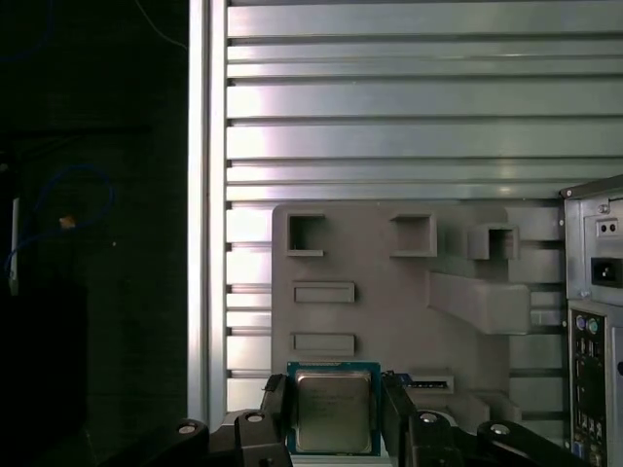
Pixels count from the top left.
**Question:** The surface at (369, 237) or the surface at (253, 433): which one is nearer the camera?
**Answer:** The surface at (253, 433)

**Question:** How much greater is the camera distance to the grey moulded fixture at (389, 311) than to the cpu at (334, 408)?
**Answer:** About 20.6 cm

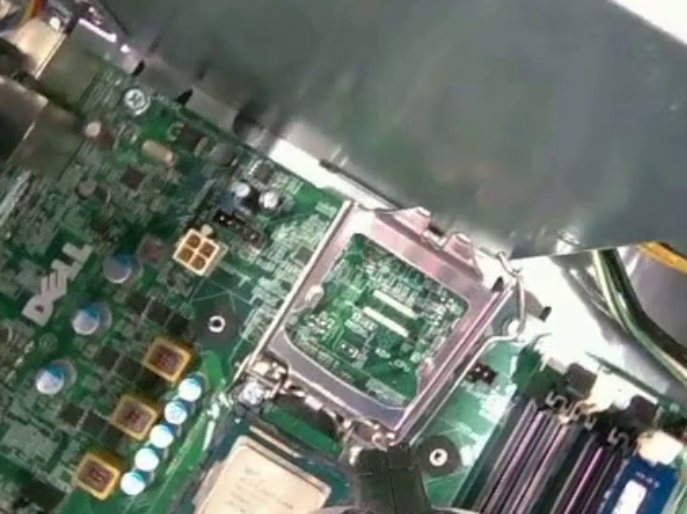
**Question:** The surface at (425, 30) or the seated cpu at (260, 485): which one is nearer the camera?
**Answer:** The surface at (425, 30)

